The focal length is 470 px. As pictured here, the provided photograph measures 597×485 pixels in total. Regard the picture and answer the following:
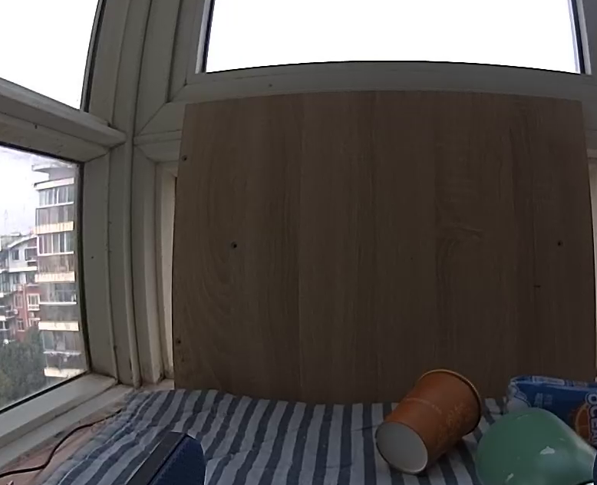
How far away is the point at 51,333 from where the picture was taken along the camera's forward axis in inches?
23.26

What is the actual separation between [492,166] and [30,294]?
625 mm

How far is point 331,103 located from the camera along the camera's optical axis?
0.61 m

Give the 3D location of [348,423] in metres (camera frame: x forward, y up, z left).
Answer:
(0.468, -0.188, -0.049)

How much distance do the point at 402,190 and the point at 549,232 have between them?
0.20 metres

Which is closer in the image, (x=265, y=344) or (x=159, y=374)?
(x=265, y=344)

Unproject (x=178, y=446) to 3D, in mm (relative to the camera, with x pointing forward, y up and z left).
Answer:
(100, -45, 29)

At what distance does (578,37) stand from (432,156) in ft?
1.11

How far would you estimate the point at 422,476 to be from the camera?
0.34m

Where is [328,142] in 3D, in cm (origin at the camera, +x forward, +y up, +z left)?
(60.7, 13.0, -3.5)

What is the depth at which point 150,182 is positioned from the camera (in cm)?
70.1

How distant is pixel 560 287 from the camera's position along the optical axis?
0.53m

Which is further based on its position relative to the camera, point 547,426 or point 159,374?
point 159,374

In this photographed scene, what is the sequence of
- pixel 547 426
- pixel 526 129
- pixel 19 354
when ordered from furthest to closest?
pixel 526 129 → pixel 19 354 → pixel 547 426

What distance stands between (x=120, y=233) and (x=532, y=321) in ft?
1.93

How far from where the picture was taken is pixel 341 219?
0.59 metres

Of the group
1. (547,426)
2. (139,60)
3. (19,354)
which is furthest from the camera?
(139,60)

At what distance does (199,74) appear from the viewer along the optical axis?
2.270ft

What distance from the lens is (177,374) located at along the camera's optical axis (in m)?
0.61

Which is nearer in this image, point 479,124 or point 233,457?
point 233,457

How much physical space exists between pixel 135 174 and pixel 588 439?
68.1cm

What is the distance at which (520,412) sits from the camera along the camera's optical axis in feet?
0.97

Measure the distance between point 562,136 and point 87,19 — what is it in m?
0.73
